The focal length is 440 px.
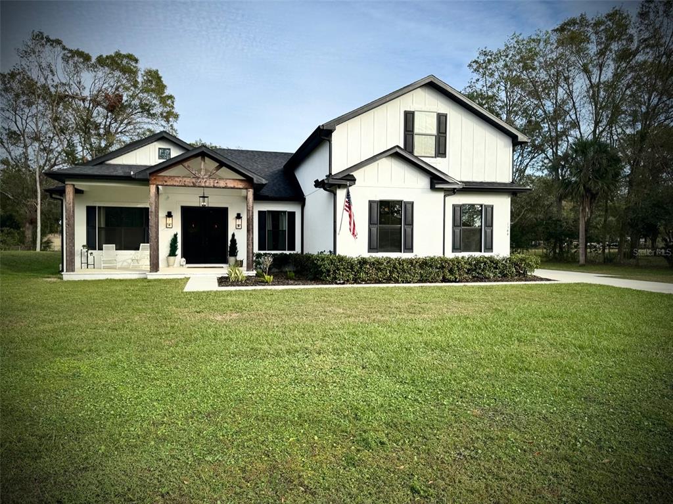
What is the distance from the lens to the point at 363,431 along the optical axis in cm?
349

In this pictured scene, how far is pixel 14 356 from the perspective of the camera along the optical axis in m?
5.34

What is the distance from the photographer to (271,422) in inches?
142

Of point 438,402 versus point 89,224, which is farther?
point 89,224

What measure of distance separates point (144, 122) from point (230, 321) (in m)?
31.0

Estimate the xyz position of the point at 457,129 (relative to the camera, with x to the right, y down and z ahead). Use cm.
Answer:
(453, -462, 1638)

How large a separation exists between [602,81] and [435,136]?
56.4 ft

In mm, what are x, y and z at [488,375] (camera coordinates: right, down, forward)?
(1694, 1376, 4855)

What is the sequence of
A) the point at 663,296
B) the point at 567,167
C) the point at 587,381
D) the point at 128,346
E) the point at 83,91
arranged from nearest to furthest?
the point at 587,381, the point at 128,346, the point at 663,296, the point at 567,167, the point at 83,91

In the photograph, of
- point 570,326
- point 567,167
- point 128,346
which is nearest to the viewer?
point 128,346

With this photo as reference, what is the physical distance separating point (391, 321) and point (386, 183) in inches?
304

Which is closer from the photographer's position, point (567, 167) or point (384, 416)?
point (384, 416)

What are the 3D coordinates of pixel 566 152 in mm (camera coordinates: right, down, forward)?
(13103, -5699, 24875)

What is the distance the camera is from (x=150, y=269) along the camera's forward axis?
14586mm

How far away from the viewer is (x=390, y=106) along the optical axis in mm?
15492

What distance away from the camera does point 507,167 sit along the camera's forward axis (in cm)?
1702

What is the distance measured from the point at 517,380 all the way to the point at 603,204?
28596 mm

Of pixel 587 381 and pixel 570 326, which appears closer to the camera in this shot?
pixel 587 381

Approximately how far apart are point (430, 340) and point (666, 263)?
2470 cm

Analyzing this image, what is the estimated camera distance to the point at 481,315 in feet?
27.0

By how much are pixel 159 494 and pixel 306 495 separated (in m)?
0.90

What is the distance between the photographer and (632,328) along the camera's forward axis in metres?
7.29

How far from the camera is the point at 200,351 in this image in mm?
5672
